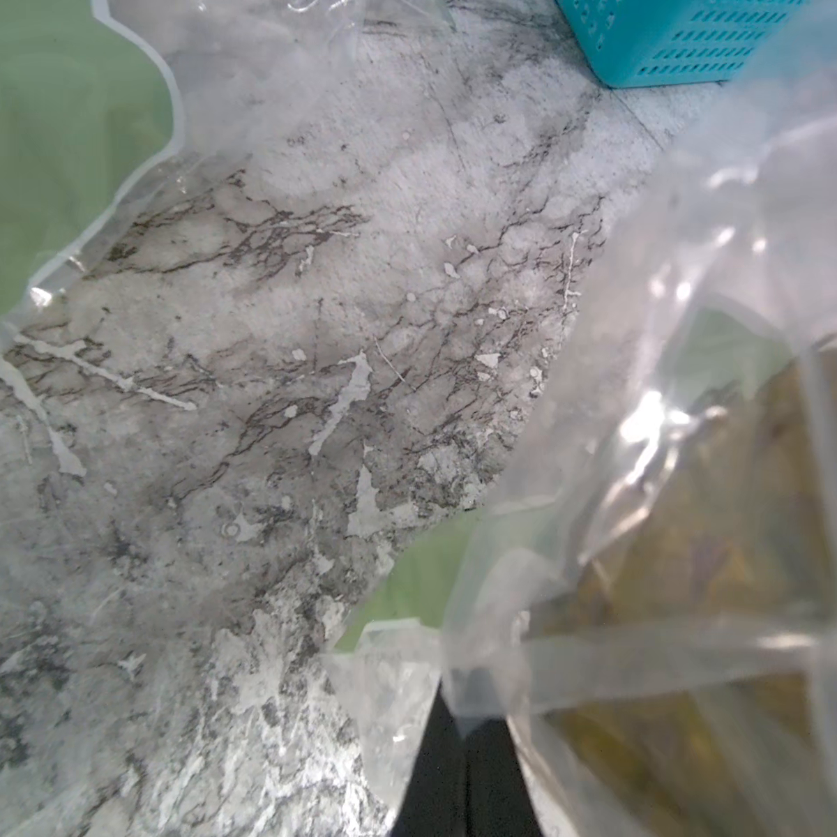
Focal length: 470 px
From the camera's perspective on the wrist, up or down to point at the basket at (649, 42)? In this camera frame, the fingers aim at the basket at (649, 42) once they move up.
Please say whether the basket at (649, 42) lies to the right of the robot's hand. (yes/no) yes
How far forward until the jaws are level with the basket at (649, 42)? The forward distance from the fingertips along the tool axis to the basket at (649, 42) is 271 mm.
